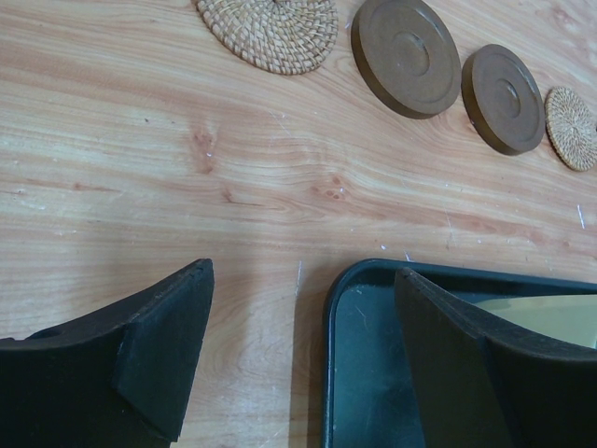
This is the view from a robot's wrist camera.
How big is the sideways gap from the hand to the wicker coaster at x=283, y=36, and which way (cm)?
Left 1.8cm
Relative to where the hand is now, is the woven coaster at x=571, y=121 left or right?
Right
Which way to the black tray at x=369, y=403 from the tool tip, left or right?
Right
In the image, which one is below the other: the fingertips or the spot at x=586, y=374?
The spot at x=586, y=374
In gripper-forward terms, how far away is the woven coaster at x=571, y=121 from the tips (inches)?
10.8in
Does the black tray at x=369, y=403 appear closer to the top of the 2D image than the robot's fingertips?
No
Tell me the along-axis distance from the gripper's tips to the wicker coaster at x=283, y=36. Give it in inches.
6.9in
